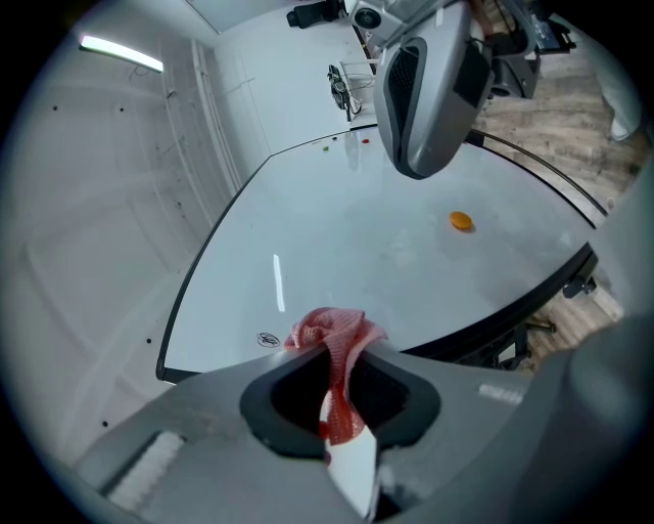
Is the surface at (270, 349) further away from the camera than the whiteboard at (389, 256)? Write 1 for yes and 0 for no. 0
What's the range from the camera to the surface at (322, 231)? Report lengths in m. 0.213 meters
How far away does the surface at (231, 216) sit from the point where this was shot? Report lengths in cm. 35.8 centimeters
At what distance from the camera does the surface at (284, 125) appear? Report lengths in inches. 76.9 inches
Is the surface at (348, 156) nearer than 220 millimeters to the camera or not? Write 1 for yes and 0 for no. 0
